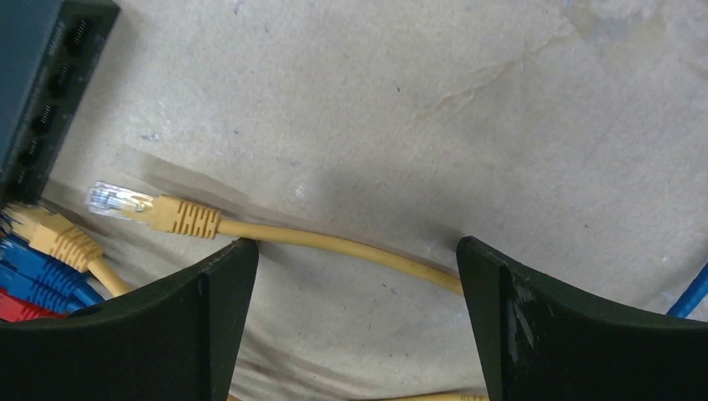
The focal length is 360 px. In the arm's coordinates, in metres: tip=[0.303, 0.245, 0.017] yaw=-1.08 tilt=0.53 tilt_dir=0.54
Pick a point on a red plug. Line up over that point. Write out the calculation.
Red plug: pixel (18, 311)
Spot straight below the gripper: (356, 260)
Gap right in the image ≈ -0.141 m
Gap up in the image ≈ -0.018 m
Image right, in the arm's axes = (cos(yaw), sin(yaw)) = (cos(-1.08), sin(-1.08)) = (0.471, -0.882)
Image up, in the arm's axes = (-sin(yaw), cos(yaw)) = (0.882, 0.471)
Move = gap right × image right + gap up × image up = -0.141 × (0.471, -0.882) + (-0.018) × (0.882, 0.471) = (-0.082, 0.116) m
Target = tip + move = (0.303, 0.245) + (-0.082, 0.116) = (0.221, 0.361) m
Length of the move = √((-0.082)² + 0.116²) = 0.142 m
Lined up to begin with (within 0.02 m)? 0.142 ≥ 0.02, so no
